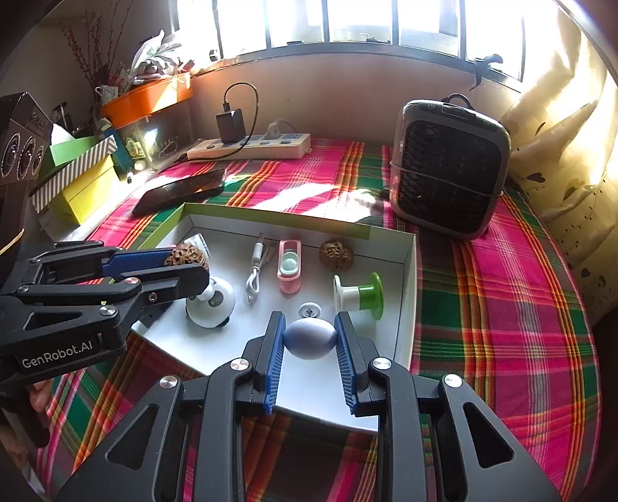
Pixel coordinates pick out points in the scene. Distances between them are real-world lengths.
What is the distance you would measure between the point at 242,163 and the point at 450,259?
361 millimetres

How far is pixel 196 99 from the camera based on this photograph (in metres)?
0.49

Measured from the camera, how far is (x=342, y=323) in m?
0.11

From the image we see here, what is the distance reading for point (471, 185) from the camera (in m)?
0.17

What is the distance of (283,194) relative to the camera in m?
0.29

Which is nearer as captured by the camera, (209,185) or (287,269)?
(287,269)

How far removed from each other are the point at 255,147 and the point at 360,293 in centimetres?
34.4

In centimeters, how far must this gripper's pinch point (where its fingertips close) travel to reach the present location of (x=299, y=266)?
6.0

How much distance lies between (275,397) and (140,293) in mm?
75

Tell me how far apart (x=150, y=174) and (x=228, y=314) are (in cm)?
47.8

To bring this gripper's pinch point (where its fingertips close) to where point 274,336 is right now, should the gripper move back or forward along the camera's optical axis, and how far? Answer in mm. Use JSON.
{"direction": "back", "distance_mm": 32}

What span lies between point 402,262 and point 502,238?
0.536 ft

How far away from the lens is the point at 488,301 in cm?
16.6

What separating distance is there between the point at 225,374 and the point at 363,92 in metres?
0.51

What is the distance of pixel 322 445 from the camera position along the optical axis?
10.9cm

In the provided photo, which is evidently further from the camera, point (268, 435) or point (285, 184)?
point (285, 184)

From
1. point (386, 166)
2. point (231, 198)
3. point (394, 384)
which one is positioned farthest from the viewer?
point (386, 166)

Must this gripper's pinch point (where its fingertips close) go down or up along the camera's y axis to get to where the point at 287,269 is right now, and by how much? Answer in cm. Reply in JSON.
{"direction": "up", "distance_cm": 2.8}

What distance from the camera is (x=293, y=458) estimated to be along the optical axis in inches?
4.11

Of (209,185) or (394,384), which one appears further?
(209,185)

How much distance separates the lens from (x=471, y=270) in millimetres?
190

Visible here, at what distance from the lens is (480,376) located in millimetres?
123

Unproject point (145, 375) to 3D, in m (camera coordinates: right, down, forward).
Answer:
(-0.128, 0.092, 0.140)

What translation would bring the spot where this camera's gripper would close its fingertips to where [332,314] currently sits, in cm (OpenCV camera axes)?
(1.8, 0.5, 4.3)

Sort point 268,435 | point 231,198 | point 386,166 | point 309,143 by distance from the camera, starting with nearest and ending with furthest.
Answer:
point 268,435 → point 231,198 → point 386,166 → point 309,143

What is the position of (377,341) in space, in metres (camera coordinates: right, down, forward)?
(0.049, 0.058, 0.154)

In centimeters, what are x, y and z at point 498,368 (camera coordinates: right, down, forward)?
(14.6, 8.3, 12.3)
